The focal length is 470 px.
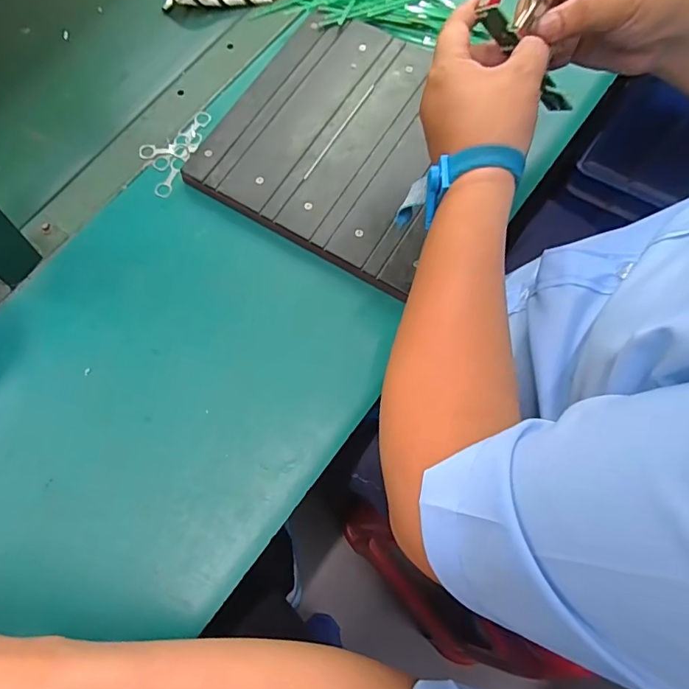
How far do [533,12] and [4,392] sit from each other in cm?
49.8

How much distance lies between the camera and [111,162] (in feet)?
1.48

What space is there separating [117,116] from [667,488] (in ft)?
1.76

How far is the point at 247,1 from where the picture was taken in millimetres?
545

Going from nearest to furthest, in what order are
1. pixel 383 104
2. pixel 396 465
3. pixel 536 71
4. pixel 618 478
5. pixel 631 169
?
pixel 618 478
pixel 396 465
pixel 536 71
pixel 383 104
pixel 631 169

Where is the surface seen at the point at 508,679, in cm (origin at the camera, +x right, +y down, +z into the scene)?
(31.7, 66.8, 91.7)

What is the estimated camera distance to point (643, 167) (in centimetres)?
74.2

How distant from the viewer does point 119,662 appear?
22.4 centimetres

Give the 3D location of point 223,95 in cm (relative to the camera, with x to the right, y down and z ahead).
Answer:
(-12.9, -24.9, 49.5)

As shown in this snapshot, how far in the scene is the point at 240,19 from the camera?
0.54 meters

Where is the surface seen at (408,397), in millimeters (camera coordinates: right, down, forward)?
(37, 35, 300)

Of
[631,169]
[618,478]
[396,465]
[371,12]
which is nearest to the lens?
[618,478]

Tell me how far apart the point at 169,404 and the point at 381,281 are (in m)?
0.21

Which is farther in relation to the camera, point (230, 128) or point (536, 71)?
point (230, 128)

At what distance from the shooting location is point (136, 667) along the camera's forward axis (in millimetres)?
227

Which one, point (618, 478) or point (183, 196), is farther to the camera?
point (183, 196)

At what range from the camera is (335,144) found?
469 mm

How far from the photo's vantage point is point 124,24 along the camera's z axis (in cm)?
53.5

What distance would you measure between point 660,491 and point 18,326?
445 millimetres

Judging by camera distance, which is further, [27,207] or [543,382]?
[27,207]

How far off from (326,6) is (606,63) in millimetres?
286

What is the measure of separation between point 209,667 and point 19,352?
11.56 inches

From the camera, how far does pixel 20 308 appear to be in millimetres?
383
